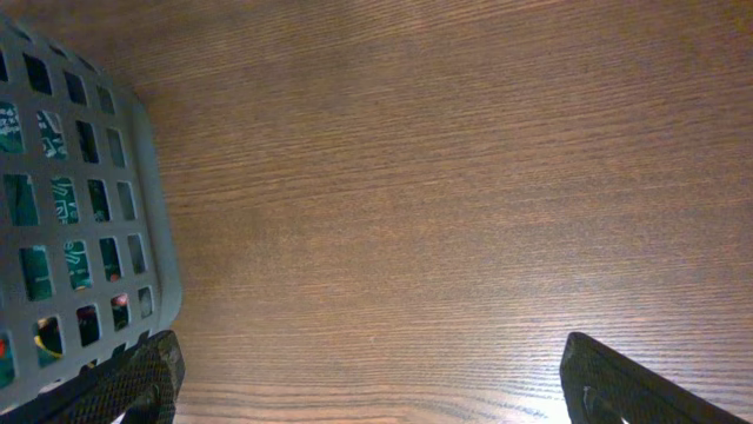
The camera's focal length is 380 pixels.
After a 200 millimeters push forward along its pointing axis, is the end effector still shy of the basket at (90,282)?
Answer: Nope
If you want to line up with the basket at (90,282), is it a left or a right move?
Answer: Relative to the gripper, the basket at (90,282) is on the left.
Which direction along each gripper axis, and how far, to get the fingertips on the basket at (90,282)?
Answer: The hand-frame displacement from the fingertips to the basket at (90,282) is 169 millimeters to the left, 61 millimeters down and 114 millimeters forward.
